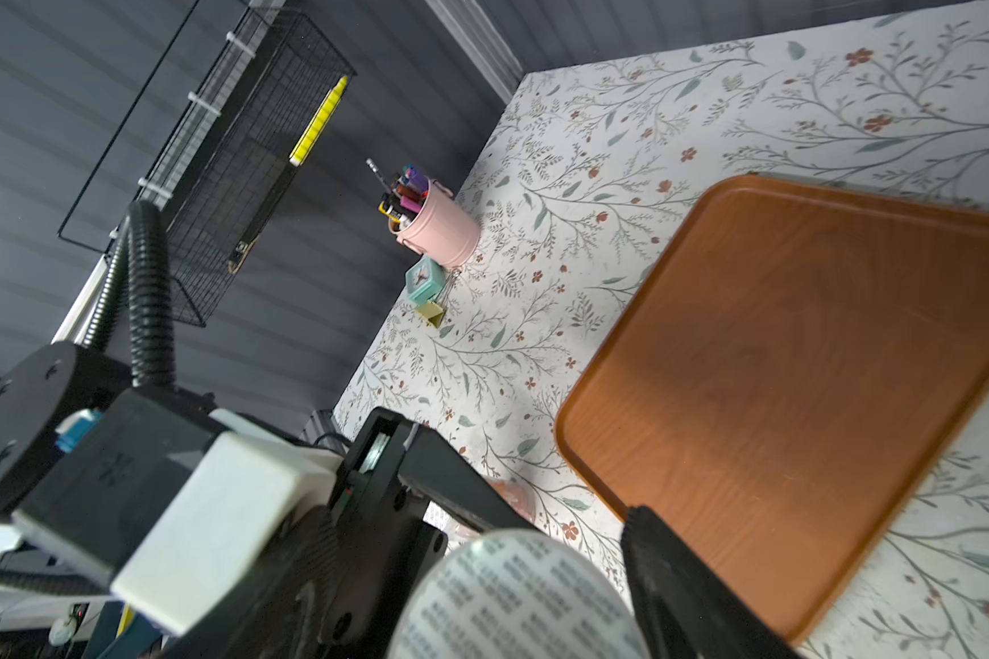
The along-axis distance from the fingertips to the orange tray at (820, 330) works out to 187 millimetres.
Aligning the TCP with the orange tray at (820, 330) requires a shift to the right.
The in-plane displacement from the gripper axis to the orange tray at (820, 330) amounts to 248 millimetres to the right and 50 millimetres down.
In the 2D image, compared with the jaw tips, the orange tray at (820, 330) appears higher.
